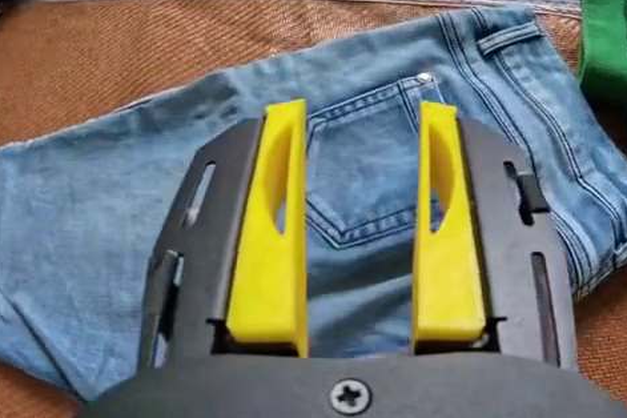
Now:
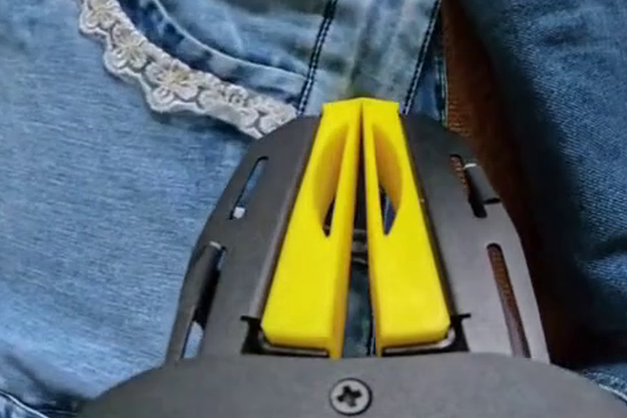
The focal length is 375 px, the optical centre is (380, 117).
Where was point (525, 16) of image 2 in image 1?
out of view
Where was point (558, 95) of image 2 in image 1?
out of view
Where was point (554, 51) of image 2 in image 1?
out of view
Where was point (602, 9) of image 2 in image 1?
out of view
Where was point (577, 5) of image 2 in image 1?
out of view
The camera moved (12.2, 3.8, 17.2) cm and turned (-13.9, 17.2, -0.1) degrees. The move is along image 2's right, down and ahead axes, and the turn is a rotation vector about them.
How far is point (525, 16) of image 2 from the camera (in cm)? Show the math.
Match in image 1: out of view, so can't triangulate
Depth by eye ≈ 24.0 cm
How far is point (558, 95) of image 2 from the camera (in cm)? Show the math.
Match in image 1: out of view, so can't triangulate
Depth by eye ≈ 22.9 cm
